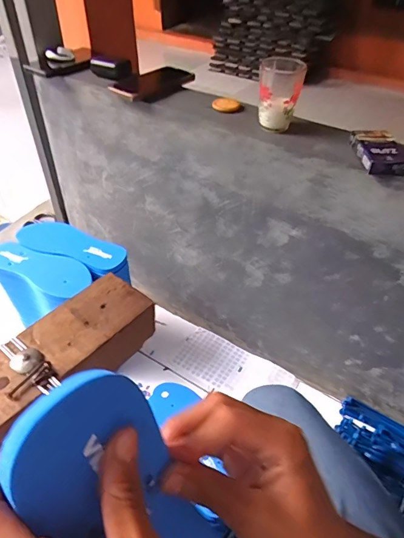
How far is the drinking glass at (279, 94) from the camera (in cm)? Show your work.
Edges: (285, 57), (270, 130)
Real size: about 11.6 cm
Size in pixels = sqrt((285 - 270)^2 + (130 - 57)^2) = 75 px
Focal length: about 400 px
Distance from the camera = focal length * real size / size in pixels = 400 * 11.6 / 75 = 61.9 cm
